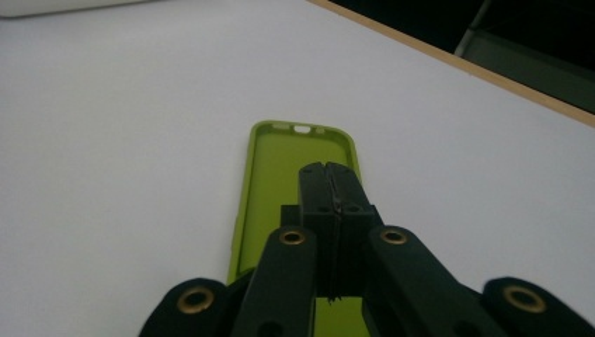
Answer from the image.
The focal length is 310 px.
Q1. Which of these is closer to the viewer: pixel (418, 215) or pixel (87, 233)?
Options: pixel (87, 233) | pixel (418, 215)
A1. pixel (87, 233)

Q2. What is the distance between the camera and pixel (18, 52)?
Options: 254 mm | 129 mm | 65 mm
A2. 254 mm

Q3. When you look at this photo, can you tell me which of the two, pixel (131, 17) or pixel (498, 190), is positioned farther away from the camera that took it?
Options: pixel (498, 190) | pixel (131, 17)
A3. pixel (131, 17)

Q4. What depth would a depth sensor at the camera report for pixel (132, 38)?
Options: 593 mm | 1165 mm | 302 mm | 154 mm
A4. 302 mm

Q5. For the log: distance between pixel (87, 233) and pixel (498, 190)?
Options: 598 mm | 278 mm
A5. 278 mm

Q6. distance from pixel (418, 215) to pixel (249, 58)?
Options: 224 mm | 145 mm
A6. 224 mm

